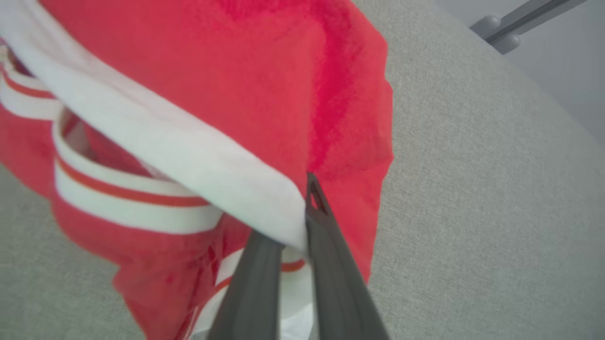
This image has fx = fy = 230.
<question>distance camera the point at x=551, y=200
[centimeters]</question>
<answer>23.1 centimeters</answer>
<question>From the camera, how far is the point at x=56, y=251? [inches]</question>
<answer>5.5 inches</answer>
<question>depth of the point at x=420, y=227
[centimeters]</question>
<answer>19.4 centimeters</answer>
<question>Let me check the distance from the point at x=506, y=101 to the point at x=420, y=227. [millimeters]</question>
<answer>183 millimeters</answer>
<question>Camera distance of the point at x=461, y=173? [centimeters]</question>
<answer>21.0 centimeters</answer>
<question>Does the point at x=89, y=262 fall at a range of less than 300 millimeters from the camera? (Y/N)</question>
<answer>Y</answer>
